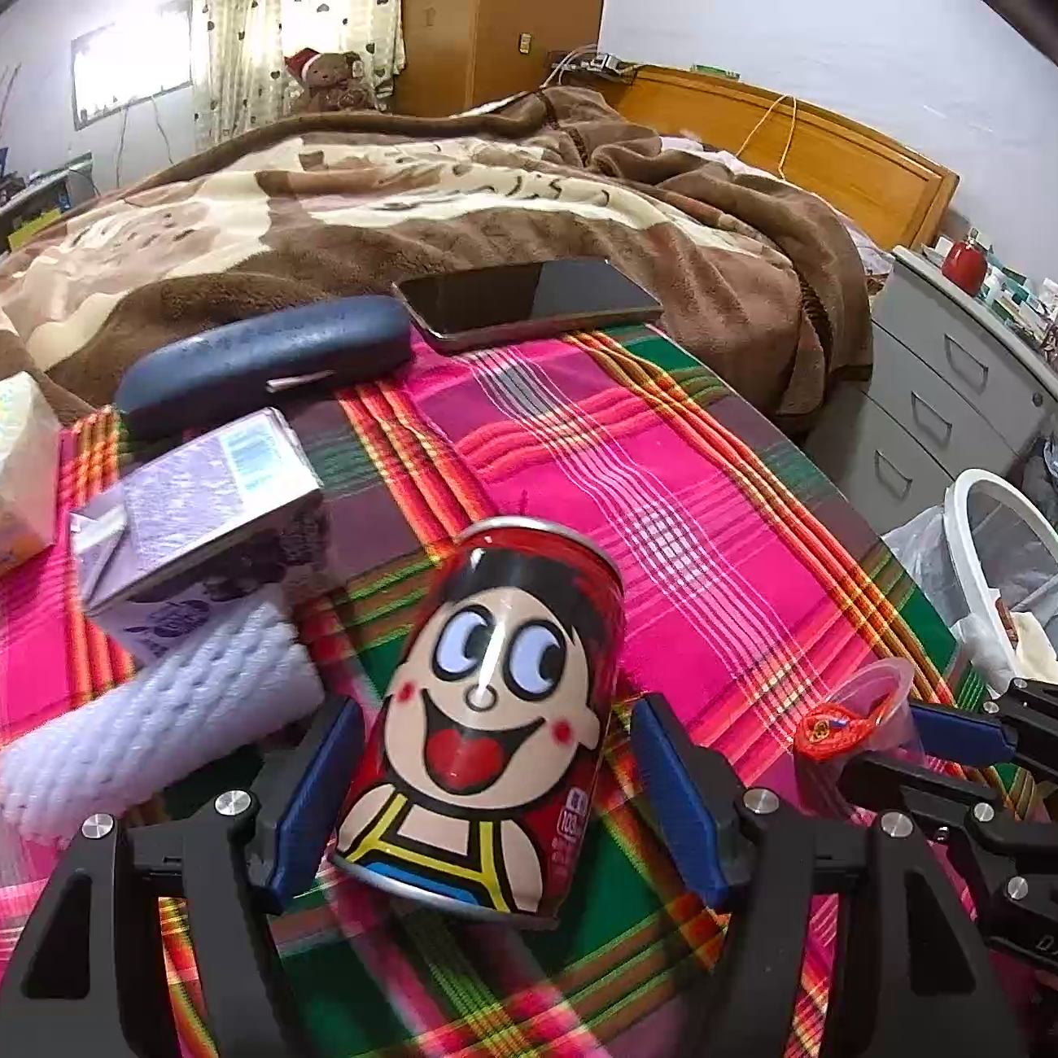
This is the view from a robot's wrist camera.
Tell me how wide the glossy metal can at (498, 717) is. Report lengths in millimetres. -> Roughly 45 mm.
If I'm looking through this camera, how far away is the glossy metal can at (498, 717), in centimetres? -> Roughly 8.7 cm.
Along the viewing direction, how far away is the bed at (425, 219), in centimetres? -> Roughly 42.6 cm.
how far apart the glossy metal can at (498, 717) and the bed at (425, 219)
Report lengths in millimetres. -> Roughly 525 mm.
